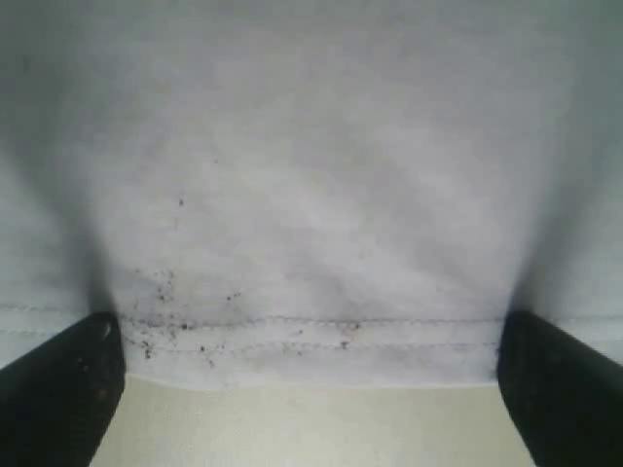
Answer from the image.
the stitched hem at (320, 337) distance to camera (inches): 4.7
